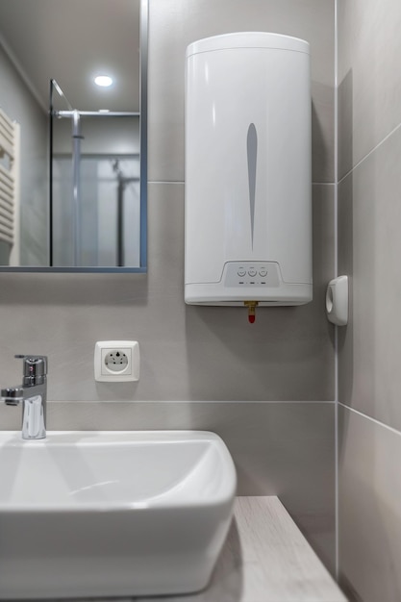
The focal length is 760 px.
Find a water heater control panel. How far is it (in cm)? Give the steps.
Location: (251, 274)
Edges: (223, 274), (279, 274)
Span in pixels = 279 - 223 = 56 px
True span ≈ 10.0 cm
Distance from the camera = focal length × true span / span in pixels = 760 × 10.0 / 56 = 135.7 cm
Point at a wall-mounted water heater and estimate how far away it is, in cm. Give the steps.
Location: (248, 171)
Edges: (248, 33), (251, 318)
Span in pixels = √((251 - 248)² + (318 - 33)²) = 285 px
True span ≈ 51.3 cm
Distance from the camera = focal length × true span / span in pixels = 760 × 51.3 / 285 = 136.8 cm
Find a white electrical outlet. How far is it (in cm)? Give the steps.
Location: (116, 361)
Edges: (94, 362), (138, 360)
Span in pixels = √((138 - 94)² + (362 - 360)²) = 44 px
True span ≈ 8.5 cm
Distance from the camera = focal length × true span / span in pixels = 760 × 8.5 / 44 = 146.8 cm
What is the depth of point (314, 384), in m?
1.512
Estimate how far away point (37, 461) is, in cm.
135.8
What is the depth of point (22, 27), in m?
1.502
